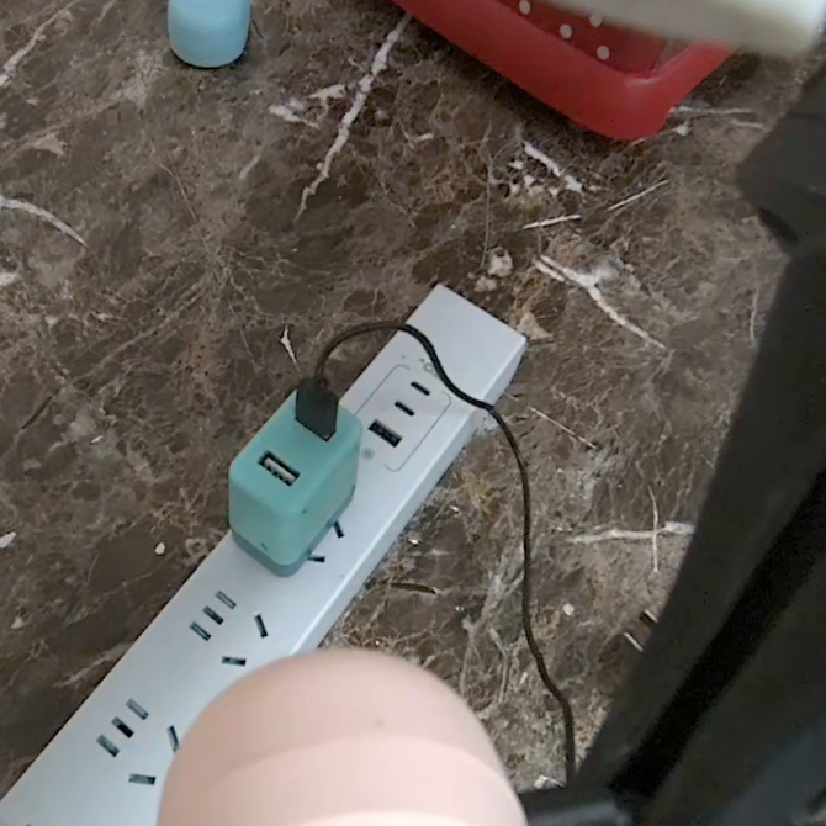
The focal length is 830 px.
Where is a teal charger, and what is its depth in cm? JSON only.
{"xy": [294, 472], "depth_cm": 24.5}
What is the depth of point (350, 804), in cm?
7.6
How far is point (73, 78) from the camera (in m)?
0.42
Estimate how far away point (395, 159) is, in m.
0.42
